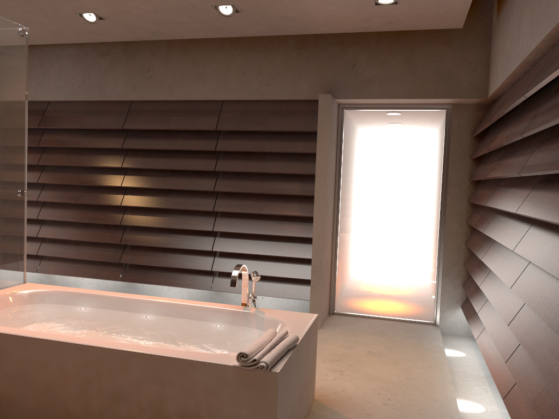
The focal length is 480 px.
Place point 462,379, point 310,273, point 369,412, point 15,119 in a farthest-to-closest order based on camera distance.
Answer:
point 310,273
point 462,379
point 15,119
point 369,412

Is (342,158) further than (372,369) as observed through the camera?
Yes

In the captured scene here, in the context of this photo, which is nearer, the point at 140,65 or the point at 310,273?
the point at 310,273

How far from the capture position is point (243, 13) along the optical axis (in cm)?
363

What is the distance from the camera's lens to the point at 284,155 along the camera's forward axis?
14.6 ft

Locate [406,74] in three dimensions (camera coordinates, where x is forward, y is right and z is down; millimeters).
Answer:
(4122, 1081, -1150)

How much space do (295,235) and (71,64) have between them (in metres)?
2.91

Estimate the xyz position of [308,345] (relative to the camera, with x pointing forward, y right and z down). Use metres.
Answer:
(2.54, 0.15, 0.71)

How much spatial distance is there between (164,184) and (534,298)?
3476 millimetres

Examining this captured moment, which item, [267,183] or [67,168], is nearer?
[267,183]

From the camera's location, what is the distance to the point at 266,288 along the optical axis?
448 centimetres

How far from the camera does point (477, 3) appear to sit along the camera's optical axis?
156 inches

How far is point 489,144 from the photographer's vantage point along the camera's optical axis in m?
3.43

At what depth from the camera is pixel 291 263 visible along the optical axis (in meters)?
4.44

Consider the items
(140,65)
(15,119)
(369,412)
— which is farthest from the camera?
(140,65)

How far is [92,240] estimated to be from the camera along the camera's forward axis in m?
4.89

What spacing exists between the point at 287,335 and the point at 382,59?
2750 millimetres

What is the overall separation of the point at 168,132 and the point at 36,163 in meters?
1.49

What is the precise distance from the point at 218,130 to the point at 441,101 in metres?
2.00

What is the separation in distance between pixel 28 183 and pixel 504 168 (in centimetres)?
462

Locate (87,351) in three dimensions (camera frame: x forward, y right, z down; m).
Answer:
(2.14, -0.85, 0.63)

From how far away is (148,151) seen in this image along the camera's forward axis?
4.78 m

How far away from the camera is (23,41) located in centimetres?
316
